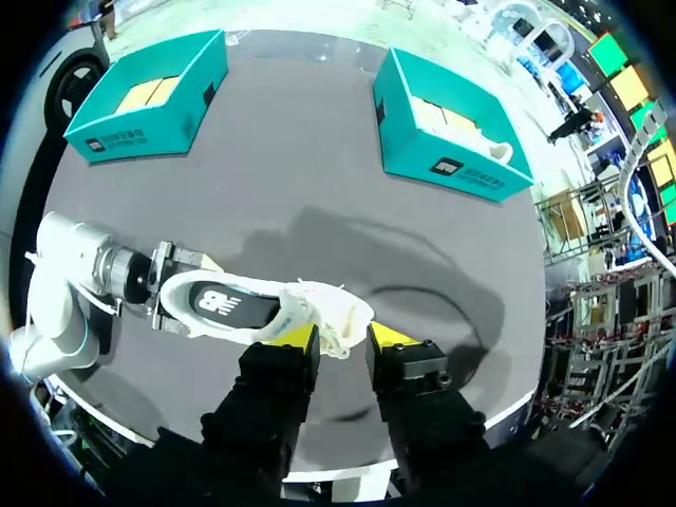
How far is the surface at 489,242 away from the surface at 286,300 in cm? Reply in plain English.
Measured point to point, the surface at 489,242 and the surface at 286,300 are 48.1 centimeters apart.

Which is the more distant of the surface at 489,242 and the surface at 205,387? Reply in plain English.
In this photo, of the surface at 489,242 and the surface at 205,387, the more distant one is the surface at 489,242.

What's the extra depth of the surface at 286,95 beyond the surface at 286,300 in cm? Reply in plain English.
How much farther the surface at 286,95 is than the surface at 286,300 from the camera: 16.5 centimeters.

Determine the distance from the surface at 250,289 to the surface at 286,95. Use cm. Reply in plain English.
The segment joining the surface at 250,289 and the surface at 286,95 has a length of 42.6 centimeters.

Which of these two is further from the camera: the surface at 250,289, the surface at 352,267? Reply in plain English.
Of the surface at 250,289 and the surface at 352,267, the more distant from the viewpoint is the surface at 352,267.

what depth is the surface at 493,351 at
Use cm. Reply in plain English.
The photo places the surface at 493,351 at a depth of 40.8 centimeters.

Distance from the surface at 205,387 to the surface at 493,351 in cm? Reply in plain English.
The surface at 493,351 and the surface at 205,387 sit about 61.3 centimeters from each other.

